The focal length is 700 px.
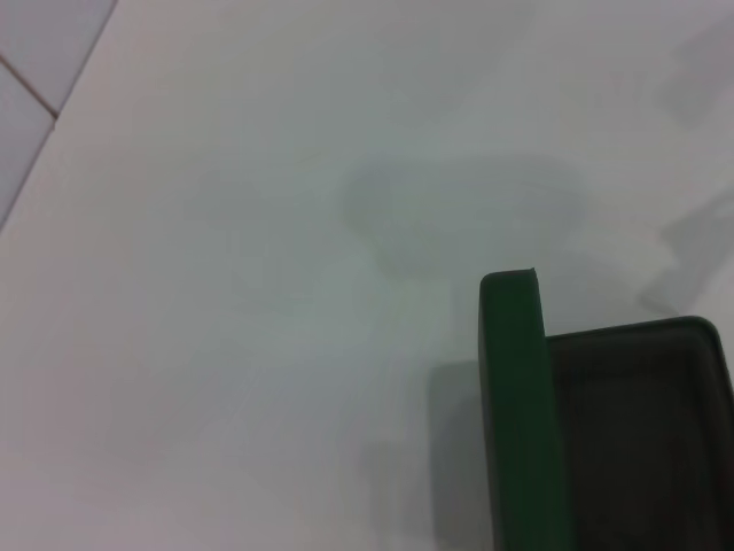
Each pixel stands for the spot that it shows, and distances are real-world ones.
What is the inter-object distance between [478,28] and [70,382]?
25.5 cm

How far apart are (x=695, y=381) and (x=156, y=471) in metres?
0.21

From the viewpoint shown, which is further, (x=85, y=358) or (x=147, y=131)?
(x=147, y=131)

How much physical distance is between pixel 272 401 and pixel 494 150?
5.78 inches

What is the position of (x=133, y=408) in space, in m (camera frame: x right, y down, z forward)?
(-0.096, 0.055, 0.300)

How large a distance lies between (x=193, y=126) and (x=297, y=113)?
5.7cm

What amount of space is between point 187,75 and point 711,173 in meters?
0.26

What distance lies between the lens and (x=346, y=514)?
26.0 centimetres

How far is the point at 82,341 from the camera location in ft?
1.05

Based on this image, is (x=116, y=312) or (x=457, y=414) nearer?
(x=457, y=414)

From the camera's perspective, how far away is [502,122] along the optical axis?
0.32m

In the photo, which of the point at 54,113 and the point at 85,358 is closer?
the point at 85,358

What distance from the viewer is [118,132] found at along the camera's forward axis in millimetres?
373

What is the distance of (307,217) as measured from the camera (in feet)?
1.06

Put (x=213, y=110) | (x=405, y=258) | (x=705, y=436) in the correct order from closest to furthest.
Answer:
(x=705, y=436), (x=405, y=258), (x=213, y=110)

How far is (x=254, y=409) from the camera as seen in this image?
287 millimetres

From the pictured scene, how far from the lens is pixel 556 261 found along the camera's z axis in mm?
284

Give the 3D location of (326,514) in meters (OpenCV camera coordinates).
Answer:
(-0.012, 0.088, 0.261)

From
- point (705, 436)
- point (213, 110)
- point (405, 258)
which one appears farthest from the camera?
point (213, 110)

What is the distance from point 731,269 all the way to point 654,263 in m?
0.03

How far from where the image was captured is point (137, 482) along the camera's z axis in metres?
0.28

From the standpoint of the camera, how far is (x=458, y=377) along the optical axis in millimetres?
272

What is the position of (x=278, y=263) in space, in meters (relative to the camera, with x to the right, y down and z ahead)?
(-0.037, -0.007, 0.315)
